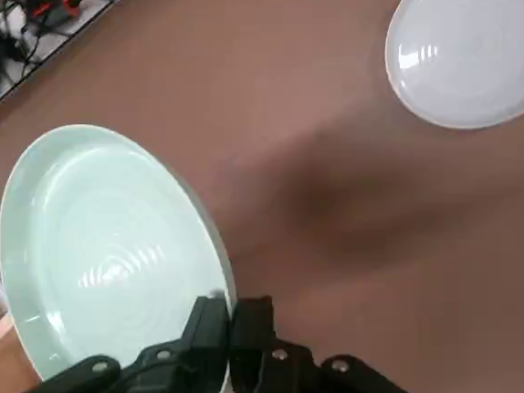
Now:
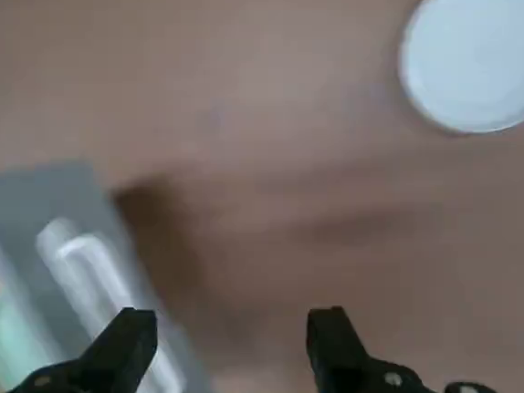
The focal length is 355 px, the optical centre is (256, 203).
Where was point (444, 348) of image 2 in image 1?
[520, 366]
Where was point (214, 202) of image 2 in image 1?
[242, 247]
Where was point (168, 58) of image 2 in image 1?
[175, 129]
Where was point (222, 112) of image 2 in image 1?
[230, 164]
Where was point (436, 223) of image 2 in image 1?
[468, 229]
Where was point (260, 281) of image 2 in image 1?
[302, 315]
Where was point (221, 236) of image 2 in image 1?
[255, 278]
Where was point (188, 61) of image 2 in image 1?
[192, 127]
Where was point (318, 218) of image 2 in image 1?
[341, 245]
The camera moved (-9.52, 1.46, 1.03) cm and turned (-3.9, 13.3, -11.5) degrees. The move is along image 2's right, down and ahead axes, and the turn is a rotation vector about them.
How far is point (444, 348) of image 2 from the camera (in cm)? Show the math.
Same point in image 1: (520, 366)
Lens distortion: small
Without the rotation = (520, 366) rotated by (3.9, -13.3, 11.5) degrees = (376, 355)
Disparity in x = 376 - 444 = -68 px
Pixels from centre = 376 - 256 = 120 px
Depth = (focal length * move right - pixels from centre * move ahead) / disparity = (355 * (-9.52) - 120 * 1.03) / (-68) = (-3379.6 - 123.6) / (-68) = -3503.2 / (-68) = 51.5 cm
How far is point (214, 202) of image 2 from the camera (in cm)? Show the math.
Same point in image 1: (242, 247)
Lens distortion: small
Without the rotation = (242, 247) rotated by (3.9, -13.3, 11.5) degrees = (152, 212)
Disparity in x = 152 - 214 = -62 px
Pixels from centre = 152 - 256 = -104 px
Depth = (focal length * move right - pixels from centre * move ahead) / disparity = (355 * (-9.52) - (-104) * 1.03) / (-62) = (-3379.6 - (-107.12)) / (-62) = -3272.48 / (-62) = 52.8 cm
